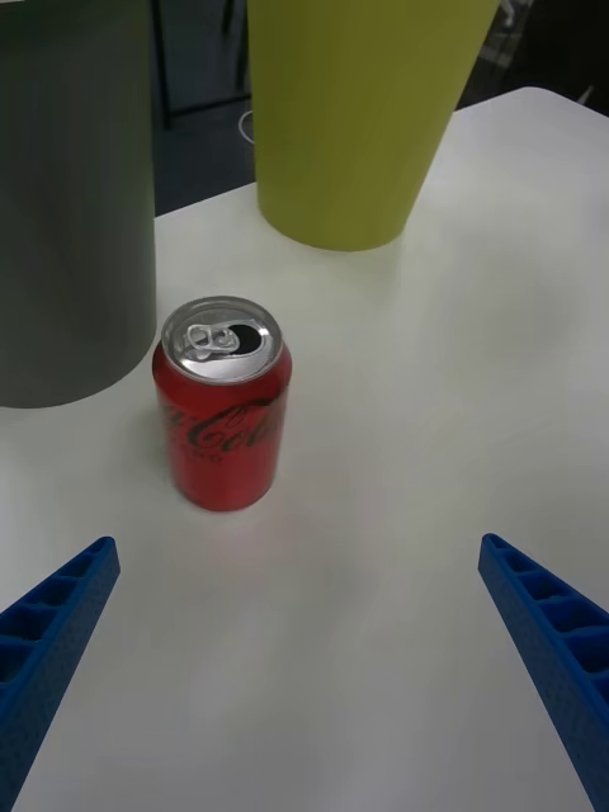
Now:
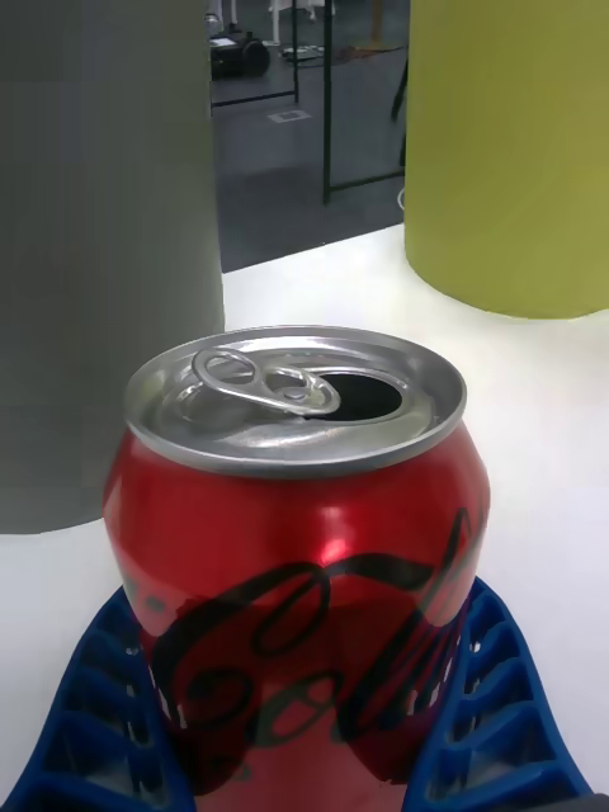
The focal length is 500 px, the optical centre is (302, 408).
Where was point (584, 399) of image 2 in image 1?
[373, 299]
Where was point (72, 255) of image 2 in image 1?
[101, 236]
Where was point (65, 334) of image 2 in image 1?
[94, 278]
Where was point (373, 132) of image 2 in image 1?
[208, 50]
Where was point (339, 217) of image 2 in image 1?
[184, 145]
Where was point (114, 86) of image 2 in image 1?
[124, 154]
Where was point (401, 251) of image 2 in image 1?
[256, 205]
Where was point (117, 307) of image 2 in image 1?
[118, 261]
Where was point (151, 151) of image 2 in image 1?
[135, 179]
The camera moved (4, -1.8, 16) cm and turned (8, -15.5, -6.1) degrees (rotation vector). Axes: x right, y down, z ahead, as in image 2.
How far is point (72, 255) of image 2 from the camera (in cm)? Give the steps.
Match in image 1: (101, 236)
Lens distortion: small
Corrected for the turn = (101, 236) rotated by (-8, 15.5, 6.1) degrees = (264, 308)
Parallax in x = 264 - 72 = 192 px
Pixels from centre = 264 - 302 = -38 px
Depth = (focal length * move right - pixels from centre * move ahead) / parallax = (500 * 4 - (-38) * 16) / 192 = (2000 - (-608)) / 192 = 2608 / 192 = 13.6 cm
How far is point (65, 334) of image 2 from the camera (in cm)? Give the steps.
Match in image 1: (94, 278)
Lens distortion: small
Corrected for the turn = (94, 278) rotated by (-8, 15.5, 6.1) degrees = (253, 344)
Parallax in x = 253 - 65 = 188 px
Pixels from centre = 253 - 302 = -49 px
Depth = (focal length * move right - pixels from centre * move ahead) / parallax = (500 * 4 - (-49) * 16) / 188 = (2000 - (-784)) / 188 = 2784 / 188 = 14.8 cm
